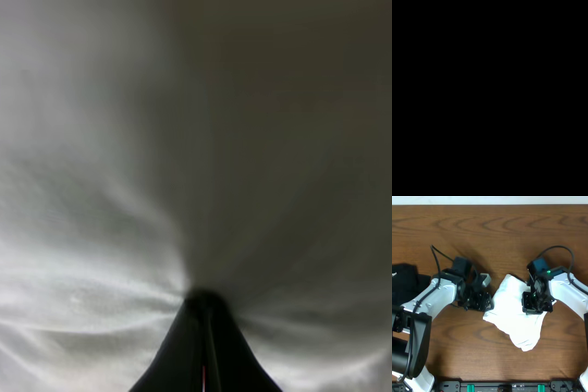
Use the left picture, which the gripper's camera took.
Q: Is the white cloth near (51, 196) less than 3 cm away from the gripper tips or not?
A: Nope.
